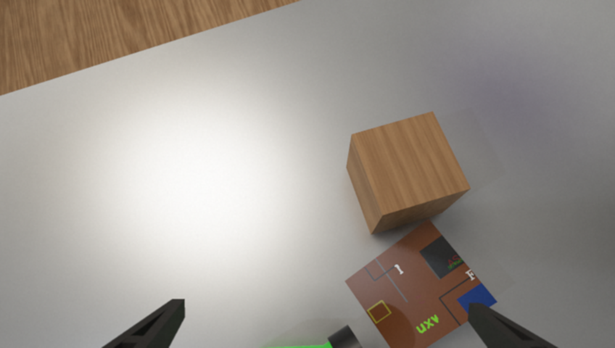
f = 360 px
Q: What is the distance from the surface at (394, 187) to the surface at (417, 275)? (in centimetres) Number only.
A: 5.9
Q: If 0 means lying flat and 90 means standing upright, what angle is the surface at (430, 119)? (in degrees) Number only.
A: 0
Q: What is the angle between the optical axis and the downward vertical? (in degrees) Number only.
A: 21
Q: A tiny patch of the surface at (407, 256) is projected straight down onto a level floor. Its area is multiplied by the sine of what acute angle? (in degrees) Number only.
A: 65
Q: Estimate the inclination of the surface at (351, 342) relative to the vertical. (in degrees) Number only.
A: 59
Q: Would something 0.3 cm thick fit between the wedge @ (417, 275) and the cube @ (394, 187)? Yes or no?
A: Yes
